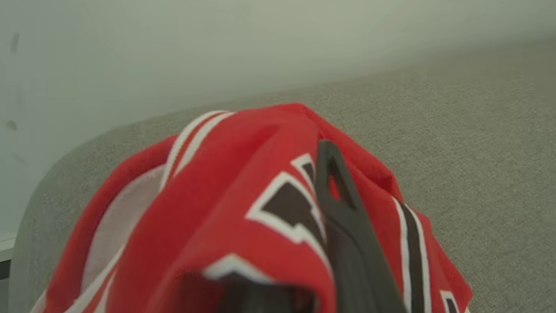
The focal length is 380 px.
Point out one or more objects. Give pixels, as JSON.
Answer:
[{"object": "red jersey", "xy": [218, 206]}]

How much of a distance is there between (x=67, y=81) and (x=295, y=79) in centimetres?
24.7

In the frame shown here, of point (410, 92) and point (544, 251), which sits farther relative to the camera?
point (410, 92)

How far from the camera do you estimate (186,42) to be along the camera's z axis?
1.324 ft

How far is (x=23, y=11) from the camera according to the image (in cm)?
34.3

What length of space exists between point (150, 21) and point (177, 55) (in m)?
0.044

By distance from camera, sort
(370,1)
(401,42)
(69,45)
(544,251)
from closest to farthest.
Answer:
(544,251), (69,45), (370,1), (401,42)

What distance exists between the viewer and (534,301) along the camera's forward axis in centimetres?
16.4

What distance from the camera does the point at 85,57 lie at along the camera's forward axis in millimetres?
387

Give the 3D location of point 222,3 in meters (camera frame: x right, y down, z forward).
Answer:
(-0.056, -0.156, 0.383)

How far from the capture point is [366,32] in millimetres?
455

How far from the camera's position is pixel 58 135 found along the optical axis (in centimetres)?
44.0

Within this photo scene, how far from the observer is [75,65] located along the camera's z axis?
39.0 centimetres

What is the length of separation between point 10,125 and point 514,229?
0.468 meters

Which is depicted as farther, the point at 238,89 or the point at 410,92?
the point at 238,89

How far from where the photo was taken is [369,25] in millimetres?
447

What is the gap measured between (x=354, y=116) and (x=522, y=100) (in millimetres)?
145

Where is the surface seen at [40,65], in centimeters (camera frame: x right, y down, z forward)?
(-22.6, -8.8, 38.1)
